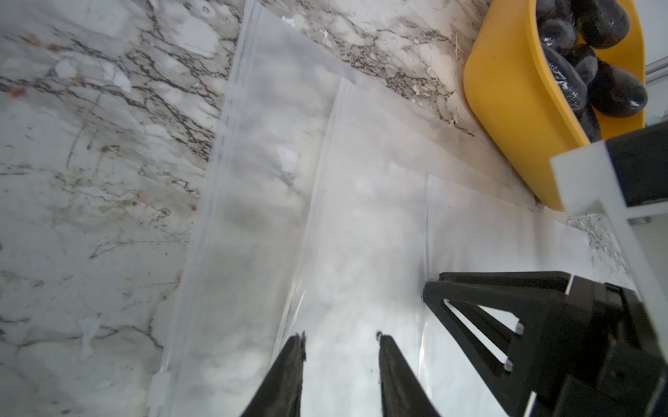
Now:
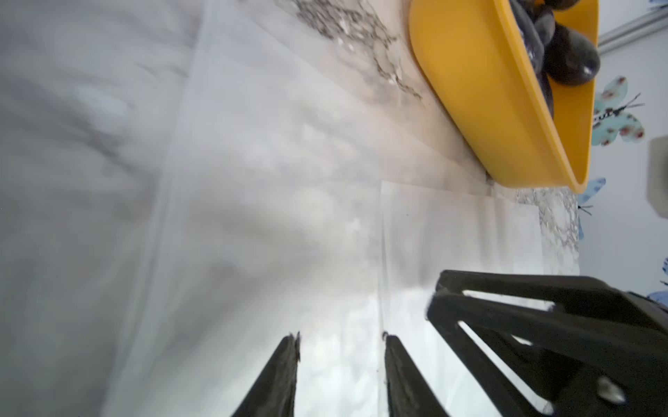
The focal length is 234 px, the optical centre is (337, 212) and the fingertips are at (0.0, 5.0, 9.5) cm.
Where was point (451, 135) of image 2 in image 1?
[501, 165]
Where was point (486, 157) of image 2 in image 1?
[532, 180]
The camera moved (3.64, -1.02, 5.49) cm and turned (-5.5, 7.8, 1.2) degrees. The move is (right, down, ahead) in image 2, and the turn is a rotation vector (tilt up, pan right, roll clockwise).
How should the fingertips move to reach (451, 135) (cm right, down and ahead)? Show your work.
In image 1: (501, 165)
Lens distortion: small
With the camera's turn undone = (501, 165) rotated by (5.5, -7.8, -1.2) degrees = (459, 143)
Disparity in x = 459 − 451 = 8 px, too small to triangulate
Estimated depth ≈ 23.0 cm
Right of the camera ≈ 11.3 cm
Down from the camera ≈ -7.1 cm
From the fingertips = (right, down, depth) − fingertips = (11.3, -7.1, 23.0) − (0.0, 5.0, 9.5) = (11.3, -12.1, 13.5) cm
If I closed now, would that point be between the fingertips? no
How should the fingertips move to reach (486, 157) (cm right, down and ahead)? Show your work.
In image 1: (532, 180)
Lens distortion: small
With the camera's turn undone = (532, 180) rotated by (5.5, -7.8, -1.2) degrees = (485, 157)
Disparity in x = 485 − 486 = -1 px, too small to triangulate
Estimated depth ≈ 23.7 cm
Right of the camera ≈ 15.2 cm
Down from the camera ≈ -5.3 cm
From the fingertips = (right, down, depth) − fingertips = (15.2, -5.3, 23.7) − (0.0, 5.0, 9.5) = (15.2, -10.3, 14.2) cm
If I closed now, would that point be between the fingertips? no
